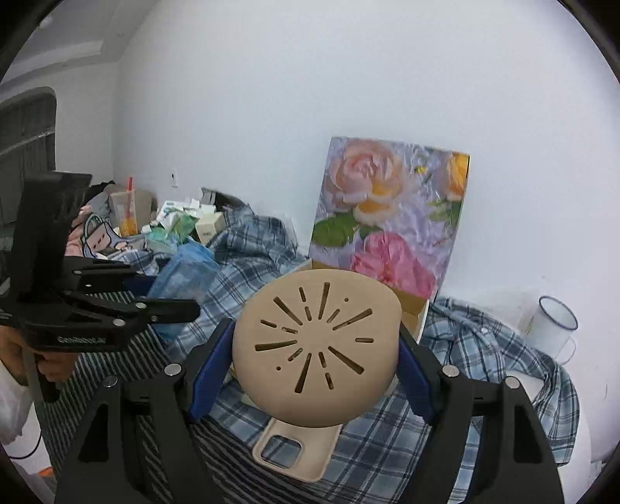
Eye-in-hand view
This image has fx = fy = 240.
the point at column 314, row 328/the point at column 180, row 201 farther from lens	The point at column 180, row 201.
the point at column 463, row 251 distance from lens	40.8cm.
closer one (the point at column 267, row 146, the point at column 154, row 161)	The point at column 267, row 146.
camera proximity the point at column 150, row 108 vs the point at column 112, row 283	The point at column 112, row 283.
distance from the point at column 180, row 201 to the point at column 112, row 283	98.6cm.
